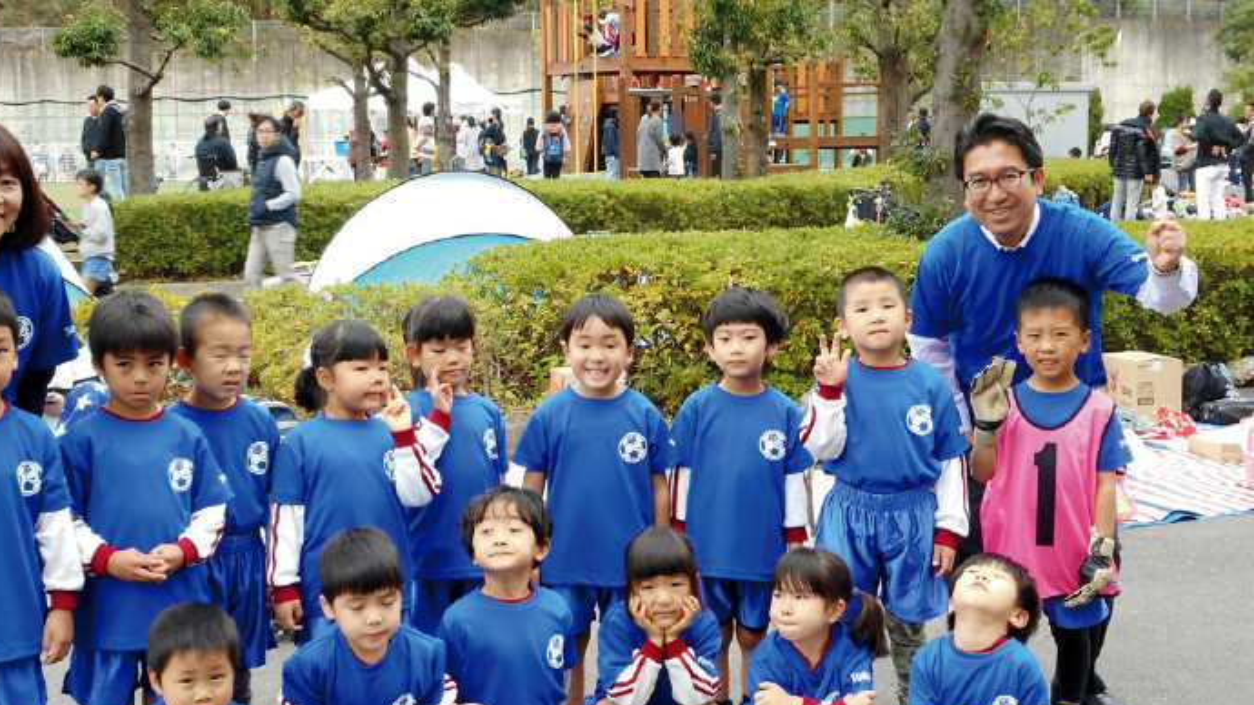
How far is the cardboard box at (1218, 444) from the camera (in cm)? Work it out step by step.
Edges: (1187, 443), (1242, 443)
True size ≈ 33.6 cm
Size in pixels = 1242 - 1187 = 55 px
Focal length ≈ 1330 px
Depth = focal length × true size / size in pixels = 1330 × 33.6 / 55 = 812.5 cm
